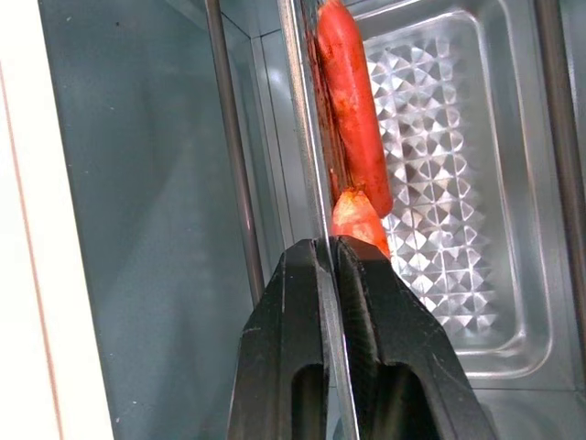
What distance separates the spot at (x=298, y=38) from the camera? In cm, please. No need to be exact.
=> Seen from the camera, the spot at (x=298, y=38) lies at a depth of 10 cm.
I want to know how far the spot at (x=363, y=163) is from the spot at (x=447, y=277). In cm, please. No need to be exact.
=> A straight line from the spot at (x=363, y=163) to the spot at (x=447, y=277) would be 15 cm long.
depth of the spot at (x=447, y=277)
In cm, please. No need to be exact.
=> The spot at (x=447, y=277) appears at a camera distance of 25 cm.
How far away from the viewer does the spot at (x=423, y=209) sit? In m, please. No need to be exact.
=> From the lens, the spot at (x=423, y=209) is about 0.26 m away.
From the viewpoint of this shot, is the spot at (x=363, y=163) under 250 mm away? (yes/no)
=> Yes.
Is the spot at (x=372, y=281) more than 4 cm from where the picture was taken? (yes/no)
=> Yes.
